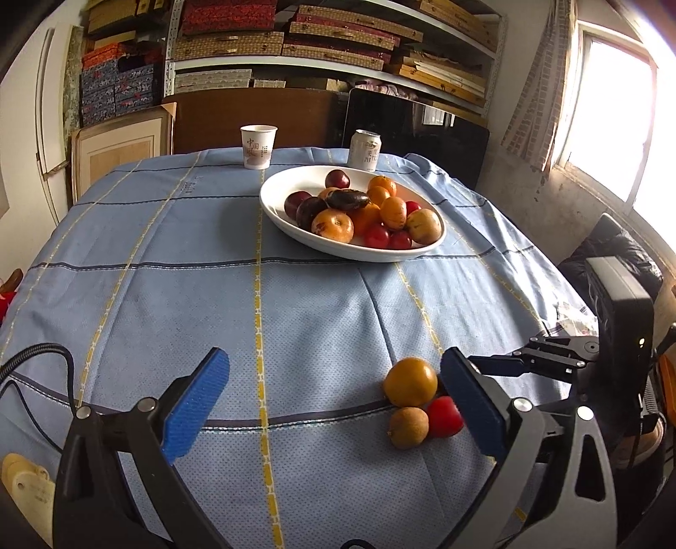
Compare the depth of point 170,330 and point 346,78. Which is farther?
point 346,78
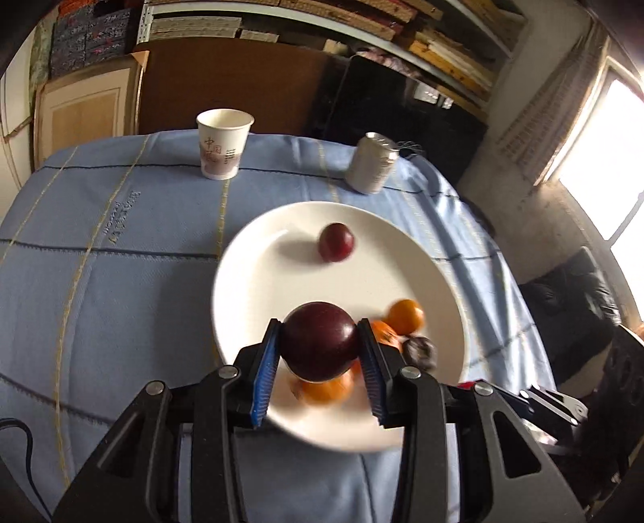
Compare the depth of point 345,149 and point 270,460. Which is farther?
point 345,149
